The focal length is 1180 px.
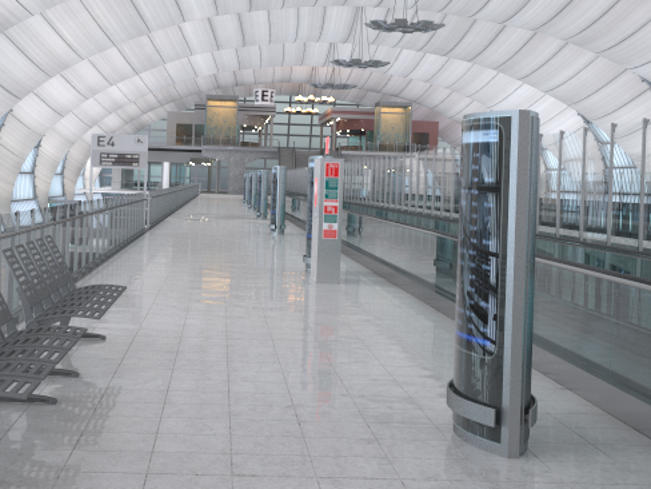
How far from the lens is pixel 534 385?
353 inches

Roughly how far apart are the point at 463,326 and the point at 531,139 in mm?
1179

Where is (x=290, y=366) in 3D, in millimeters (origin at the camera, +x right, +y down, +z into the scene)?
(-280, 954, 9361)

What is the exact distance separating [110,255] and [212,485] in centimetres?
1585

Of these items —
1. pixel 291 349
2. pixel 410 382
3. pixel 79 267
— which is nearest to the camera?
pixel 410 382

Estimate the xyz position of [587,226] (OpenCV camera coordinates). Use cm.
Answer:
(301, -21, 1373)

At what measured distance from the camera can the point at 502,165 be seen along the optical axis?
257 inches

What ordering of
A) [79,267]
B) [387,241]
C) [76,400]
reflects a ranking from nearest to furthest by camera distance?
[76,400] → [79,267] → [387,241]

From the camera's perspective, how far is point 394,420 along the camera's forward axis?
742 centimetres

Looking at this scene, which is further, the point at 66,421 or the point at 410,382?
the point at 410,382

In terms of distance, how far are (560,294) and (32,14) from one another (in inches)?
1686

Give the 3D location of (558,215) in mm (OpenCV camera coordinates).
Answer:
(2890, -364, 14842)

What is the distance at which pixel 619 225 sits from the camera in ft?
41.5

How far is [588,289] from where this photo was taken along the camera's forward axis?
8.74 meters

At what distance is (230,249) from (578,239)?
11.8 metres

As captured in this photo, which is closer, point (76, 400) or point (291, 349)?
point (76, 400)

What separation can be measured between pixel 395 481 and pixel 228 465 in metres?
0.85

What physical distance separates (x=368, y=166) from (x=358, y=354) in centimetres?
2393

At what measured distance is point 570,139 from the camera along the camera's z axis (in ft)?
47.4

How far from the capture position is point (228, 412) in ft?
24.4

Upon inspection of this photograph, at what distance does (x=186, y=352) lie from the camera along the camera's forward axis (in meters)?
9.91

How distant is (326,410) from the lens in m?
7.63

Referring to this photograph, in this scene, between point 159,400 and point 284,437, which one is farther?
point 159,400
